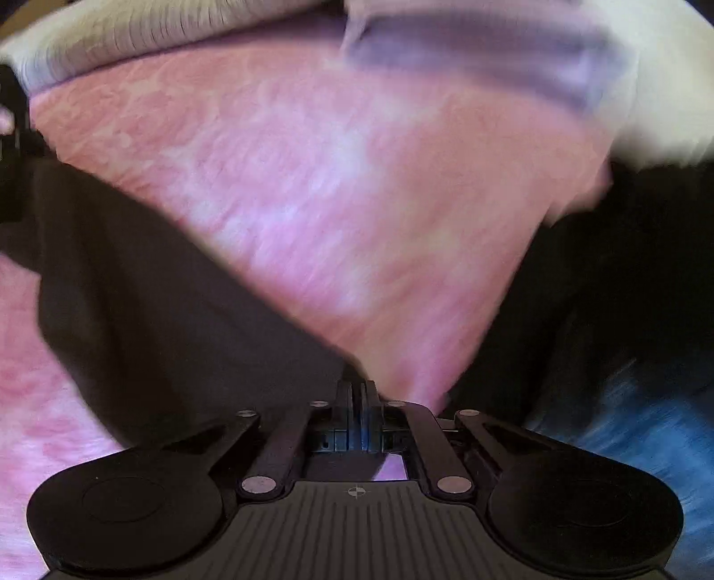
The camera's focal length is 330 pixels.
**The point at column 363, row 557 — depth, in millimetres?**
40 mm

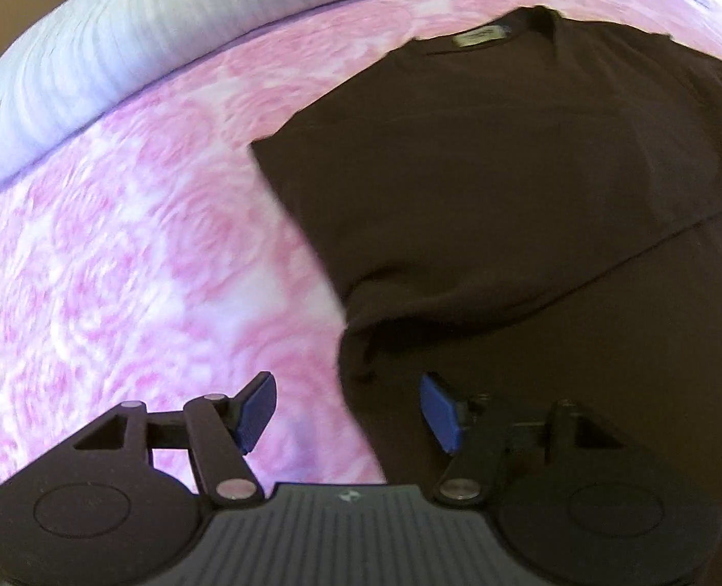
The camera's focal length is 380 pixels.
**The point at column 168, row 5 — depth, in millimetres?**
310 mm

